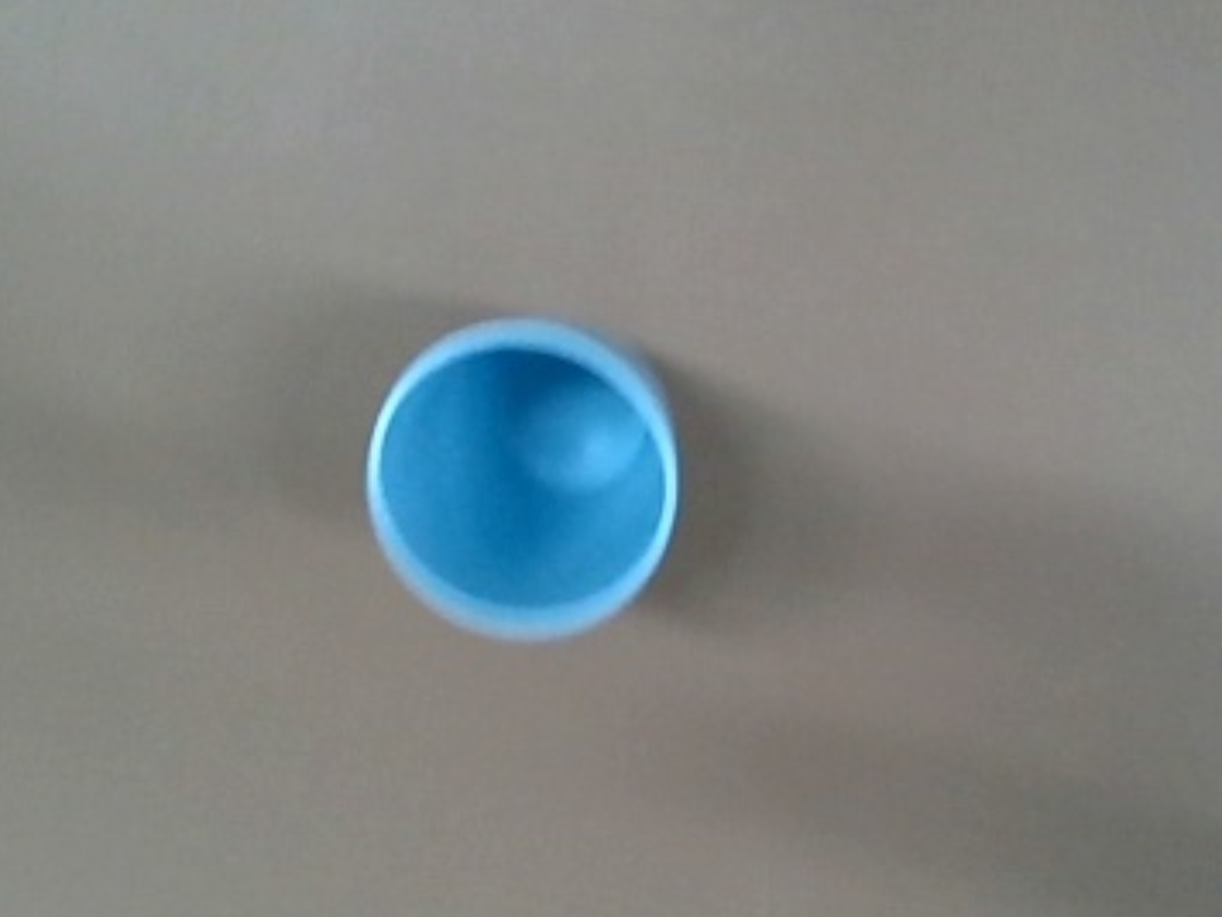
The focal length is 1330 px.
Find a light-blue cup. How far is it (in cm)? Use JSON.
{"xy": [523, 465], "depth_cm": 43.6}
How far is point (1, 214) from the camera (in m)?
0.427
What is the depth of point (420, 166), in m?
0.420
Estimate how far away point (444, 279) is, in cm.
42.9
